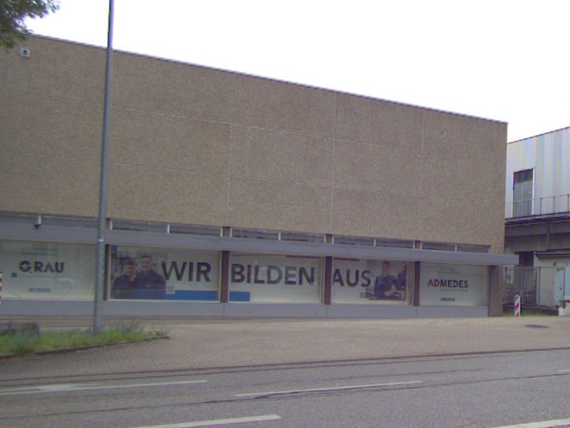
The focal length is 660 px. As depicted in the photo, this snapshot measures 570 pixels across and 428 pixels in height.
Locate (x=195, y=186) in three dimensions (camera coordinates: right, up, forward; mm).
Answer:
(-3701, 1070, 29131)

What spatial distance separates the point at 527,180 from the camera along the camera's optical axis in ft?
155

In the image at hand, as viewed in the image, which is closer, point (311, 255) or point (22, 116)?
point (22, 116)

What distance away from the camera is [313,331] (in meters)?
16.2

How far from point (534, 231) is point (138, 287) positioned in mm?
28592

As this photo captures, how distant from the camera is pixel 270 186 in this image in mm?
30257

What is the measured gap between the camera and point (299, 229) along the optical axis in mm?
30764

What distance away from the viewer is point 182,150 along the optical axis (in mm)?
29033

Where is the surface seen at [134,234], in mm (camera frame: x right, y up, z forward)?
(-5627, -789, 26303)

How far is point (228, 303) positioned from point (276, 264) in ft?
10.0

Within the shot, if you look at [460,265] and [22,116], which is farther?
[460,265]

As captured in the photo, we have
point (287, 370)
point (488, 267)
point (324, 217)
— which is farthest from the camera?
point (488, 267)

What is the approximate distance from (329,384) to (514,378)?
282cm

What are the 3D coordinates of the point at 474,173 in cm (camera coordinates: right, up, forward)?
(1008, 211, 3418)

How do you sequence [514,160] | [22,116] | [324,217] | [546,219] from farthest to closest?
[514,160]
[546,219]
[324,217]
[22,116]

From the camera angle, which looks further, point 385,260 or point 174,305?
point 385,260

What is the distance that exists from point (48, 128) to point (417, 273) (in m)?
17.6

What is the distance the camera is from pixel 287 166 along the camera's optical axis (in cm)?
3062

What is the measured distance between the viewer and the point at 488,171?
34.5 m

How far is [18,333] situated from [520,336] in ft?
37.0

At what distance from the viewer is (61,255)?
2785cm

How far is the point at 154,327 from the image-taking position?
51.3 feet

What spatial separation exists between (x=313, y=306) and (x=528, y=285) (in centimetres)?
2069
